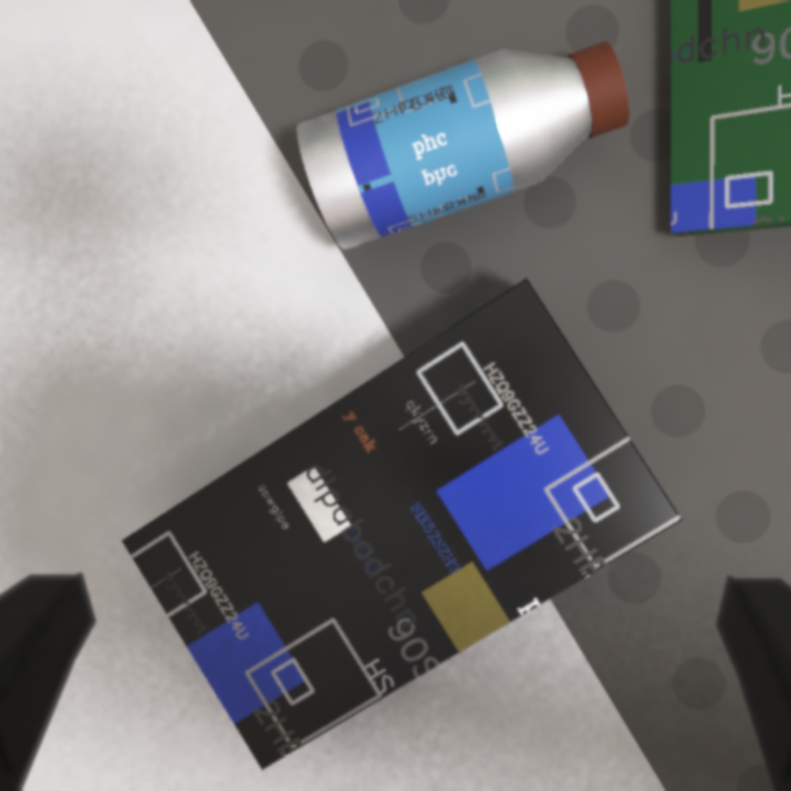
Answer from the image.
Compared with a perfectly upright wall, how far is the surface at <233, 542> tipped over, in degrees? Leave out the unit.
90
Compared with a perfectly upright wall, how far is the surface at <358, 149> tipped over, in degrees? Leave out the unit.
87
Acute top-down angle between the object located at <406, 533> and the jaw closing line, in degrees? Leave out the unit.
33
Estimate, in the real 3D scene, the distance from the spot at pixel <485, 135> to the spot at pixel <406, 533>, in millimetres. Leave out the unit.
140
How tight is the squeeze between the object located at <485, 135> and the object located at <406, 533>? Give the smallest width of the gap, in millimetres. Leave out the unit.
33
